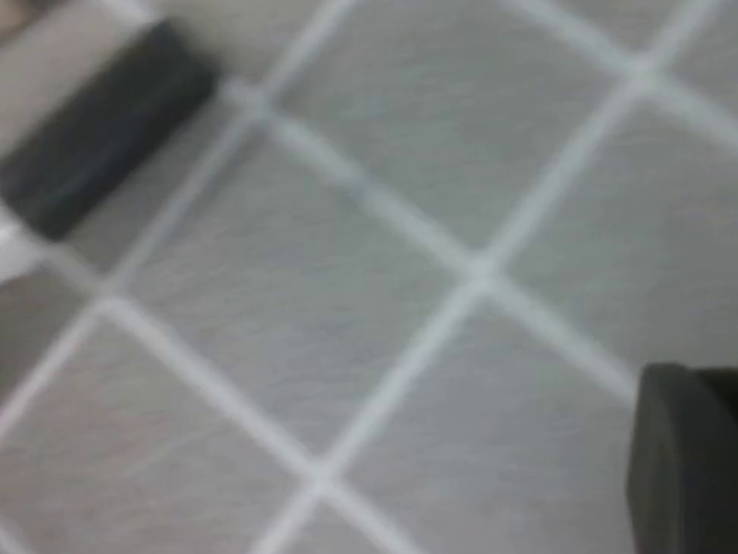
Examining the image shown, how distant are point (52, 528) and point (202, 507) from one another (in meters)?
0.03

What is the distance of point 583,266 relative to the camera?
0.15 metres

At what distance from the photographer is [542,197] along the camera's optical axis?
0.495 ft

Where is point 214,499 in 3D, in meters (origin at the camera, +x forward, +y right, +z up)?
(0.157, -0.026, -0.037)

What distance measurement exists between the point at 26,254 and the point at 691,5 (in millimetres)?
117

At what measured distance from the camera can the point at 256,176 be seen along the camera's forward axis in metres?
0.16

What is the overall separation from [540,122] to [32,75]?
0.09 metres

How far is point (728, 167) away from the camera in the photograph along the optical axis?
14.5cm

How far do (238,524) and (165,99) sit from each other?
72mm

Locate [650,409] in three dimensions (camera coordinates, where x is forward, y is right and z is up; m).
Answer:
(0.102, 0.031, -0.015)

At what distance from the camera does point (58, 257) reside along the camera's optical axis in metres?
0.17

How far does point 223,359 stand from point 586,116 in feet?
0.24

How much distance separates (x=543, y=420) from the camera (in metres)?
0.15

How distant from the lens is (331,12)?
0.536 feet

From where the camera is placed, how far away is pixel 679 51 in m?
0.15

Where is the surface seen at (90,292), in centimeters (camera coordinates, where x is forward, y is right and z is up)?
(16.6, -4.9, -0.3)

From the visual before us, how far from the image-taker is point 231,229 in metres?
0.16
